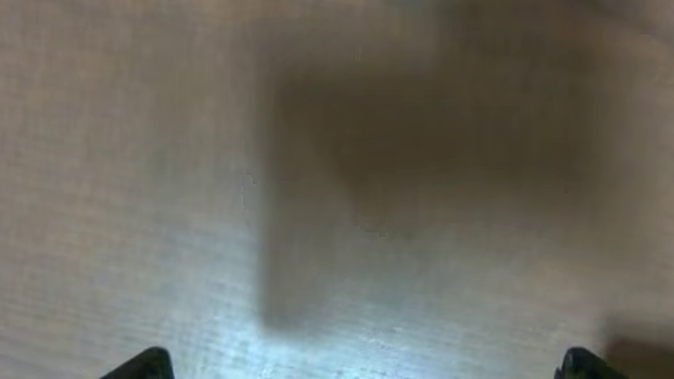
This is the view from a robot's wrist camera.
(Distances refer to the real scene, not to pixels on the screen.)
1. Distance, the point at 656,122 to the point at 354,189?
8.7 centimeters.
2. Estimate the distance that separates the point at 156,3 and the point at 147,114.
3.2 centimeters.
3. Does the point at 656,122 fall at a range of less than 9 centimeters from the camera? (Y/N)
N.
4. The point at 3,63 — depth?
15.4 centimeters.
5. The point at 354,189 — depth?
14.6 centimeters.
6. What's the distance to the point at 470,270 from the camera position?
14.5 centimeters.
